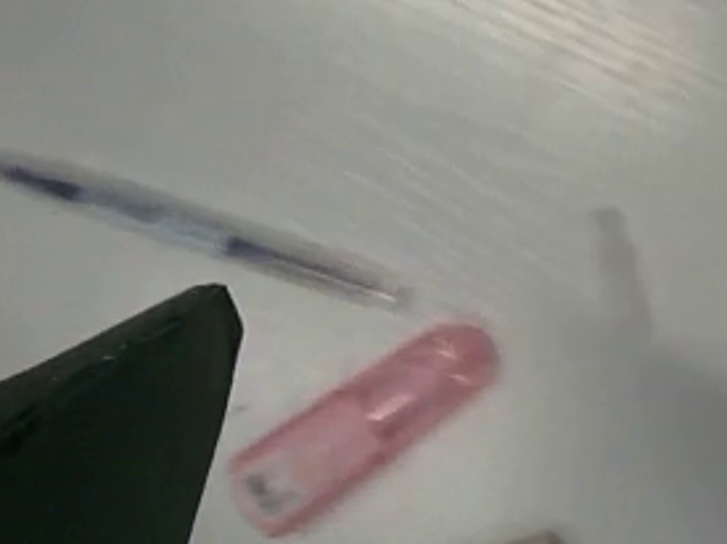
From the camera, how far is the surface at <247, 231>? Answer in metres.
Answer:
0.322 m
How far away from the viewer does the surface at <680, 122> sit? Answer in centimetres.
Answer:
26.9 cm
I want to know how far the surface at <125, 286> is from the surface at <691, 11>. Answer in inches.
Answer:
7.5 in
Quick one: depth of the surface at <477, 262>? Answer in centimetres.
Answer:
29.5 cm
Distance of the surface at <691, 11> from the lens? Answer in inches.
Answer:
10.5 in
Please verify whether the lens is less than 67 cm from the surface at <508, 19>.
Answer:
yes
